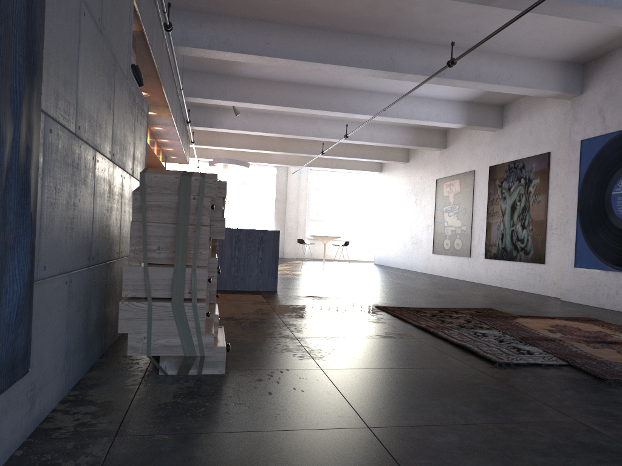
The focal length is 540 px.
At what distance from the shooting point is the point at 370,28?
7864mm

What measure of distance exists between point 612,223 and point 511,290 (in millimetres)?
2946

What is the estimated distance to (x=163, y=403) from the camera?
2.70m

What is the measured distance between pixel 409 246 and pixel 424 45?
30.7ft

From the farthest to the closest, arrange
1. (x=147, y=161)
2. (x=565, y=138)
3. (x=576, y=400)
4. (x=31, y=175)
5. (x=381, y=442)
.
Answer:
(x=147, y=161)
(x=565, y=138)
(x=576, y=400)
(x=381, y=442)
(x=31, y=175)

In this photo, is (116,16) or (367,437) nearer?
(367,437)

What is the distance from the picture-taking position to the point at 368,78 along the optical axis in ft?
33.7

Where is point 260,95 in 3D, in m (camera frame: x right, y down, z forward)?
(-1.45, -2.96, 10.65)

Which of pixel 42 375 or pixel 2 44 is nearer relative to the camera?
pixel 2 44

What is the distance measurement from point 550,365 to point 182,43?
20.8ft

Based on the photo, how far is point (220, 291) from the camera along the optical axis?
8.06m

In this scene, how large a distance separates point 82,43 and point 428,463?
8.59 feet

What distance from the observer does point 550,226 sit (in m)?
10.00

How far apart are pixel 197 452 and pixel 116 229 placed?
2392mm

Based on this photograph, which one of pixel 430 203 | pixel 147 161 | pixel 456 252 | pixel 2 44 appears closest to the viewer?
pixel 2 44

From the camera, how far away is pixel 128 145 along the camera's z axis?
4.38 metres

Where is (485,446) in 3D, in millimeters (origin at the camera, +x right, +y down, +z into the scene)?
(655, 872, 2318)

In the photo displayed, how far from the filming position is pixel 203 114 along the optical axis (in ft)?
43.4

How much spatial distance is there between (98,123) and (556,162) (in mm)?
8682

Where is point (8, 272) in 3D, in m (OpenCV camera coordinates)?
(-1.08, 0.09, 1.79)

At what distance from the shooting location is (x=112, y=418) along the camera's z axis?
96.6 inches

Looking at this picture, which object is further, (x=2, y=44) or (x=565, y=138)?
(x=565, y=138)

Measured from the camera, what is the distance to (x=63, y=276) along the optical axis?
261cm
